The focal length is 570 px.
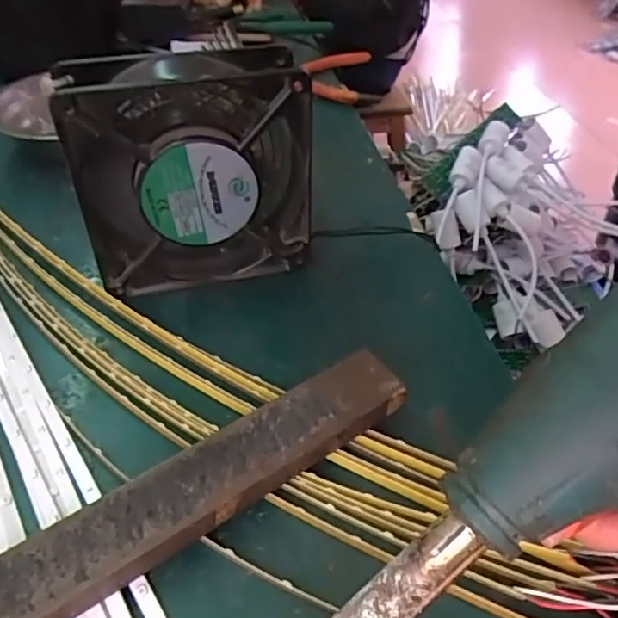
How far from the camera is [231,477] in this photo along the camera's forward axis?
0.221 m

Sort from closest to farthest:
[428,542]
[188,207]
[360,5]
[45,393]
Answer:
1. [428,542]
2. [45,393]
3. [188,207]
4. [360,5]

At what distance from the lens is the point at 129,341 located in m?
0.297

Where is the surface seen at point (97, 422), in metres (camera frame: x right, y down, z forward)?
(-0.098, 0.053, 0.267)

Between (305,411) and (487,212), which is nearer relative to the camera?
(305,411)

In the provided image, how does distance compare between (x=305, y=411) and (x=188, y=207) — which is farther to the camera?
(x=188, y=207)

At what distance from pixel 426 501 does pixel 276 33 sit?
0.552 meters

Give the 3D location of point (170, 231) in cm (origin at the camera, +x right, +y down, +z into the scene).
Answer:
(-7.3, -4.1, 30.4)

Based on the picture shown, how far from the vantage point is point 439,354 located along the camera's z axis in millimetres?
304

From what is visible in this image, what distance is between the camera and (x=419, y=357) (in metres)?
0.302

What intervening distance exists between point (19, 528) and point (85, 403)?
0.209 ft

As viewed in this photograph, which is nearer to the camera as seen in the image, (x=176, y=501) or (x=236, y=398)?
(x=176, y=501)

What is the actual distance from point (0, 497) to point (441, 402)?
0.196 metres

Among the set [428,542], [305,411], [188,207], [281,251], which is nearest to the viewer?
[428,542]

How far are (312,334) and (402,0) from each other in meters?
0.993

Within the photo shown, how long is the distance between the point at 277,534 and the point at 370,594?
0.265 ft

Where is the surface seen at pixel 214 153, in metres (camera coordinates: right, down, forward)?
(-0.046, -0.077, 0.283)

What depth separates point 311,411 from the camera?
0.242m

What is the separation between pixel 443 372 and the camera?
0.293 metres

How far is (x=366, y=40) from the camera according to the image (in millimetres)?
1105

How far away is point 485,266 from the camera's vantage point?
0.732 metres

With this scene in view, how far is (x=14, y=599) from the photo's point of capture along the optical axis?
187 millimetres

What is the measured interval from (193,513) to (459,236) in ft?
1.761
